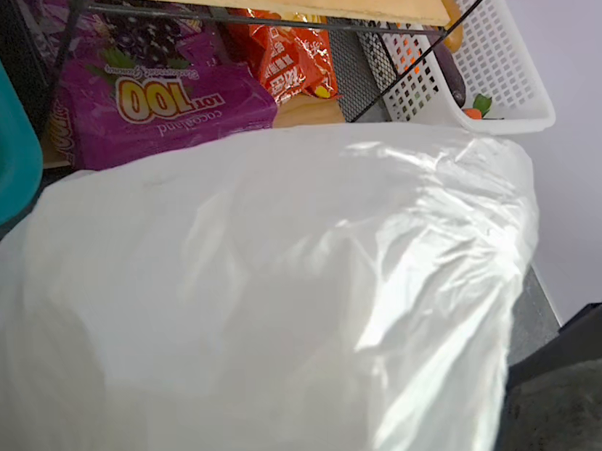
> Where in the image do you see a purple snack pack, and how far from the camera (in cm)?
(x=155, y=107), 33.5 centimeters
